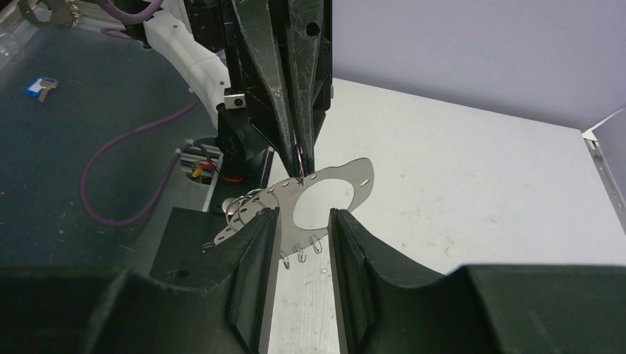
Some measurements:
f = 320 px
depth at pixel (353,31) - 629 millimeters
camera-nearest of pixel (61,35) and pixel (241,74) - pixel (241,74)
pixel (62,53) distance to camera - 615 millimeters
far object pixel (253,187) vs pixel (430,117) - pixel (430,117)
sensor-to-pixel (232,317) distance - 65 millimeters
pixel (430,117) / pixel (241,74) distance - 578 millimeters
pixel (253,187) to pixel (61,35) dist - 521 millimeters
